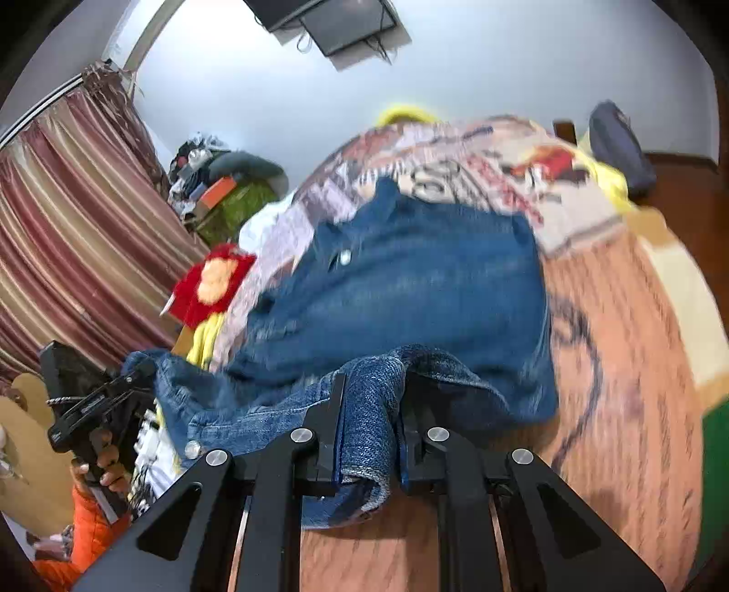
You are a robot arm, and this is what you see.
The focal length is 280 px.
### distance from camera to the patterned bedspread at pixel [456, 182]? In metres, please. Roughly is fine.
0.40 metres

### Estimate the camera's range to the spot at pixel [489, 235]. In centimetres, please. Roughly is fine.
31 centimetres

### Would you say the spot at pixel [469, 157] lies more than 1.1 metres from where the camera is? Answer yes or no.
No

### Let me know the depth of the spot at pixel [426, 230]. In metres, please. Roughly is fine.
0.34 metres

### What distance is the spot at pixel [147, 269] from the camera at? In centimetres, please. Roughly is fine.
141 centimetres

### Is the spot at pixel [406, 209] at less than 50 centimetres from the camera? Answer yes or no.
Yes

